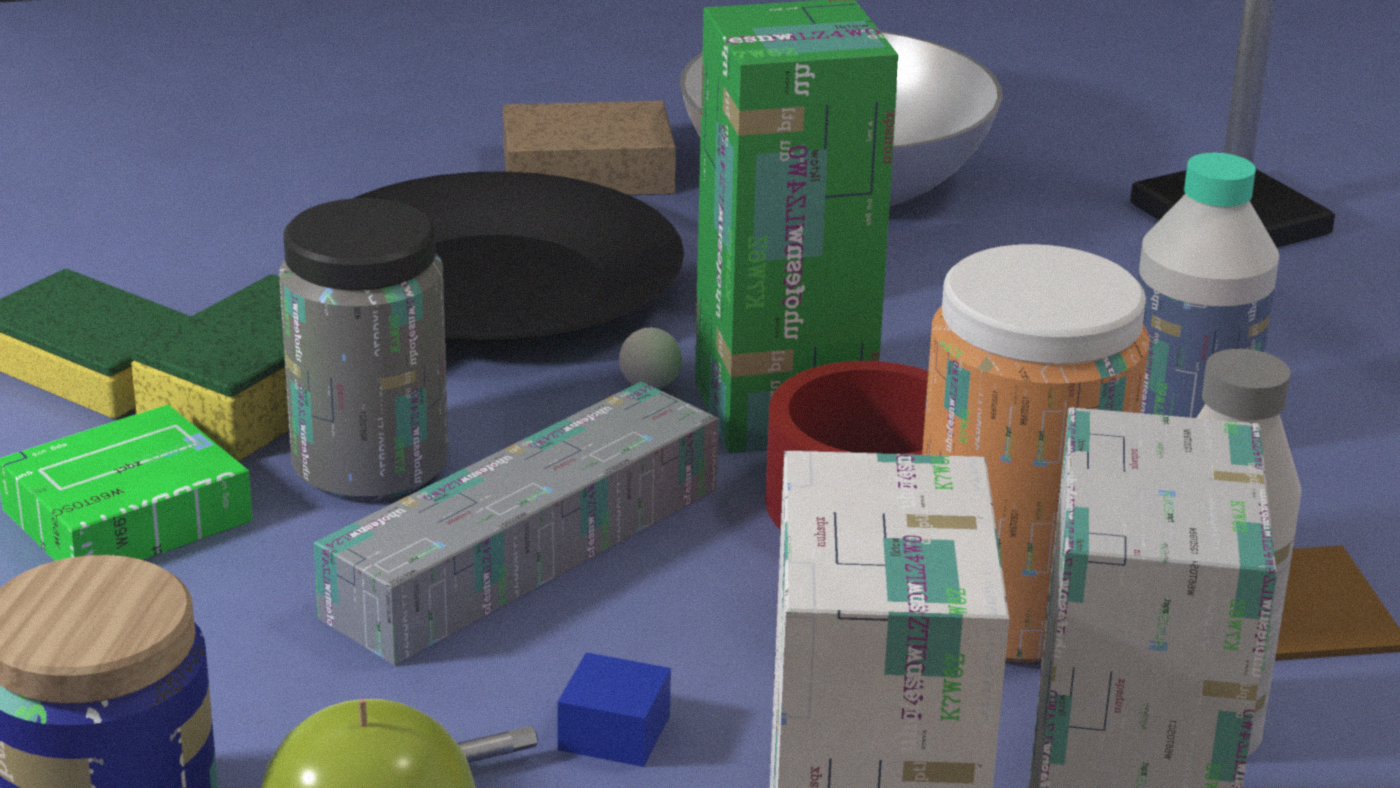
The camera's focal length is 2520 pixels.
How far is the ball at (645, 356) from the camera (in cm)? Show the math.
Real span ≈ 2.9 cm
Endpoints: (620, 352), (681, 362)
Span in pixels = √((681 − 620)² + (362 − 352)²) = 62 px
Distance = focal length × real span / span in pixels = 2520 × 2.9 / 62 = 117.9 cm
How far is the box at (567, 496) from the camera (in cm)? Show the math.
Real span ≈ 19.9 cm
Endpoints: (321, 620), (717, 422)
Span in pixels = √((717 − 321)² + (620 − 422)²) = 443 px
Distance = focal length × real span / span in pixels = 2520 × 19.9 / 443 = 113.2 cm
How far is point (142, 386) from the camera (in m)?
1.16
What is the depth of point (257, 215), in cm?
137.8
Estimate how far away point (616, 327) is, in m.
1.27
